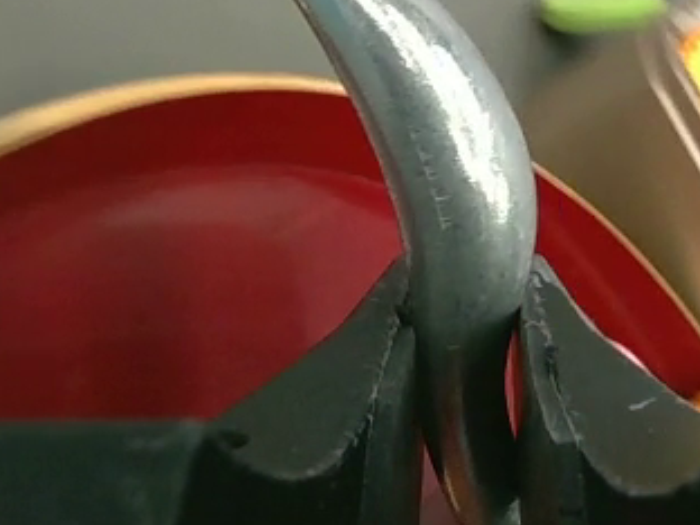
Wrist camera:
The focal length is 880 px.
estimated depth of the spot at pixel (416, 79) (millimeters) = 96
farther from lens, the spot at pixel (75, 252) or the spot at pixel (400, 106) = spot at pixel (75, 252)
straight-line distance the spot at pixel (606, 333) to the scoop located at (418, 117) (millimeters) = 181
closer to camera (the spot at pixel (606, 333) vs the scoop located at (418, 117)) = scoop located at (418, 117)
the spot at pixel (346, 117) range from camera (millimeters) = 204
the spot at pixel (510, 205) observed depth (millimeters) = 104
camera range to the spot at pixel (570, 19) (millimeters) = 302
